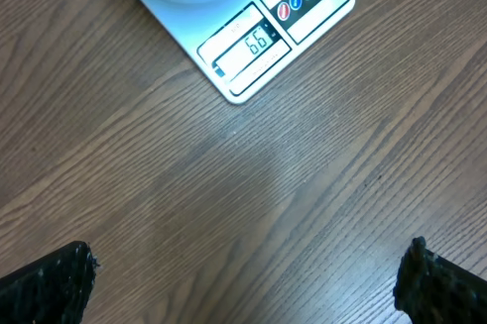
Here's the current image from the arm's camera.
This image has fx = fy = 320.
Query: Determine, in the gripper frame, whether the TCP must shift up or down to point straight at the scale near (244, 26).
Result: Go up.
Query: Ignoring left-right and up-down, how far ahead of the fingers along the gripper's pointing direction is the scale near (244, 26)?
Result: About 233mm, forward only.
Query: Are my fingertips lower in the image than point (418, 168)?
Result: Yep.
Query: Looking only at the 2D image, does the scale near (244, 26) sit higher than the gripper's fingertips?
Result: Yep.
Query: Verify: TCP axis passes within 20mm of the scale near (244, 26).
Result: Nope
